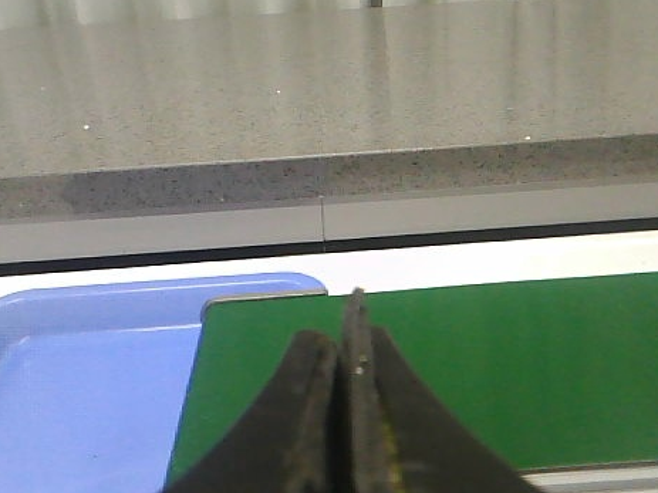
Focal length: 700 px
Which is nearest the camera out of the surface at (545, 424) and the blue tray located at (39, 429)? Should be the surface at (545, 424).
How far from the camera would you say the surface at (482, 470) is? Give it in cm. Estimated at 7.2 cm.
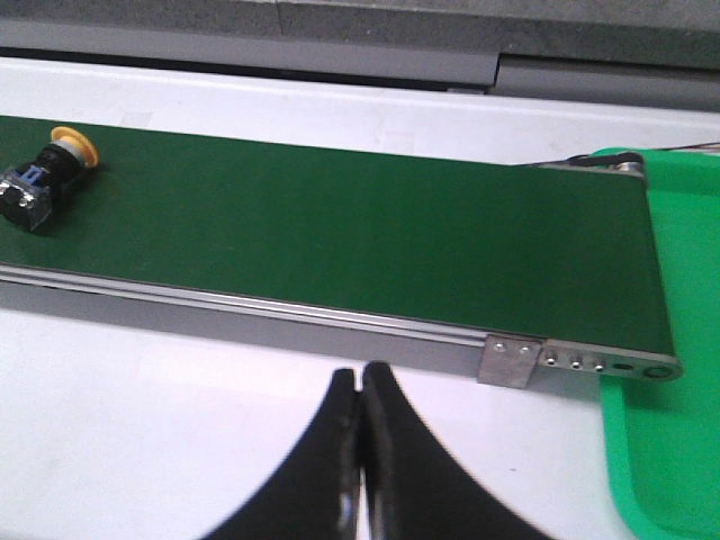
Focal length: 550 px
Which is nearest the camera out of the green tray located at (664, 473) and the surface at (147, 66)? Should be the green tray located at (664, 473).
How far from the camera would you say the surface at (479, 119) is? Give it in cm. Estimated at 54.3 cm.
